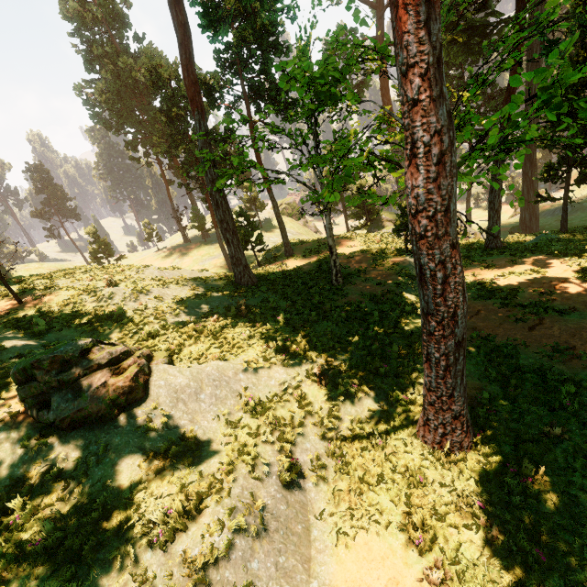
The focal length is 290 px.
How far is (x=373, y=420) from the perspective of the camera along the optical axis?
887 cm

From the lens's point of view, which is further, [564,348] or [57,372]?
[564,348]

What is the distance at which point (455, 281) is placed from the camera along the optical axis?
5.55m

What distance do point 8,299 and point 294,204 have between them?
186 feet

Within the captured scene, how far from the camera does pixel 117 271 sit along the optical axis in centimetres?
1786

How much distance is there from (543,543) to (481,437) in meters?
2.29

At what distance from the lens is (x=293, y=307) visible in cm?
1455

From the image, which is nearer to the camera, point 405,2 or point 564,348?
point 405,2

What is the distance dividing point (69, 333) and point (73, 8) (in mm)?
50572

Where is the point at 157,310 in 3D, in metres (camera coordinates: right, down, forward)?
(-6.06, 0.76, 13.06)

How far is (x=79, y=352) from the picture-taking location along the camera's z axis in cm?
726

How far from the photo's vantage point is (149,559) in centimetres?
546

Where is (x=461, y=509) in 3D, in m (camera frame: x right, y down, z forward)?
(3.62, 4.65, 6.32)

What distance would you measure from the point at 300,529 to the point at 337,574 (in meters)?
1.08

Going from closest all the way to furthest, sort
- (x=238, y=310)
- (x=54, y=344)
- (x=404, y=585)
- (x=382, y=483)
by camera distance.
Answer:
(x=404, y=585) < (x=382, y=483) < (x=54, y=344) < (x=238, y=310)

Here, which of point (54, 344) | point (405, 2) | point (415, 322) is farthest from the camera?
point (415, 322)

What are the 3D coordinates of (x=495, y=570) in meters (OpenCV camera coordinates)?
(3.71, 5.10, 5.39)

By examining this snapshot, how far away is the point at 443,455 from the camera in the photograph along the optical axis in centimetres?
744

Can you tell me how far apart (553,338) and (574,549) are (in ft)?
22.3

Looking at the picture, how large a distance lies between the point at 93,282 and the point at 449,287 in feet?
59.1

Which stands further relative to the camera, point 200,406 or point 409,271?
point 409,271

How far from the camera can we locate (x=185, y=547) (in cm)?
546

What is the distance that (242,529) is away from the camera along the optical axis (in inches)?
230
